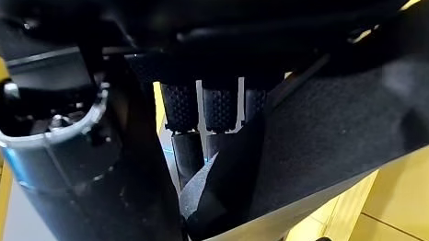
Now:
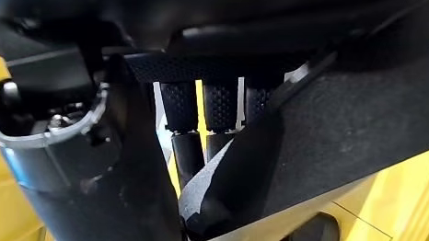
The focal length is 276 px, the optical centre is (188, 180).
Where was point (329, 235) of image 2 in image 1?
hidden
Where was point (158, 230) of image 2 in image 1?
on the gripper
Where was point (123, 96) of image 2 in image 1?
on the gripper
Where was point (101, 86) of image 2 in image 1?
on the gripper
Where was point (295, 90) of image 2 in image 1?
on the gripper
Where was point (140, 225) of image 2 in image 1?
on the gripper
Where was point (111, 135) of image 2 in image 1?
on the gripper
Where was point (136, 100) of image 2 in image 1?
on the gripper
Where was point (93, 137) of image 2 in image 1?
on the gripper
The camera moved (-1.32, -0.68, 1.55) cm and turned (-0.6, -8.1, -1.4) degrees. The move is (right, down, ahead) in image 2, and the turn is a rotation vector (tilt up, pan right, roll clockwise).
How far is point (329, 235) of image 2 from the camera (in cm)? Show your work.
Match in image 1: hidden, so can't triangulate
Depth ≈ 60.3 cm
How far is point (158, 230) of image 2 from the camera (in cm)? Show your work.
Match in image 1: it moves with the camera, so can't triangulate
Depth ≈ 8.9 cm
